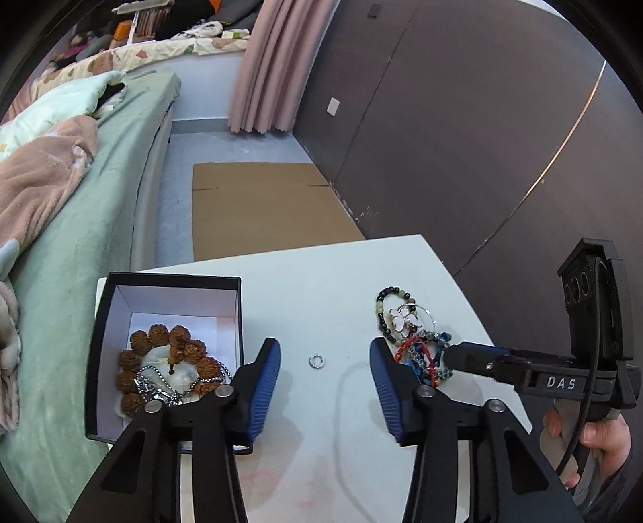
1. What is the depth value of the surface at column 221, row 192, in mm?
roughly 955 millimetres
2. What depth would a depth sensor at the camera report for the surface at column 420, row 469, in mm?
roughly 45 millimetres
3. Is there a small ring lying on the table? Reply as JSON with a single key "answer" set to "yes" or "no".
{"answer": "yes"}
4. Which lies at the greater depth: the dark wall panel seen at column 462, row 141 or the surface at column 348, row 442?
the dark wall panel seen at column 462, row 141
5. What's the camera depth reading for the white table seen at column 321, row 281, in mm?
roughly 262 millimetres
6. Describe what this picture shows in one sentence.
A gripper with blue-padded jaws is over a white table holding an open box of brown beads and a silver chain, a small ring and a pile of bracelets, with a bed and a pink curtain in the background.
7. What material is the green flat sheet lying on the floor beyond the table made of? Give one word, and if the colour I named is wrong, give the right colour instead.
Brown
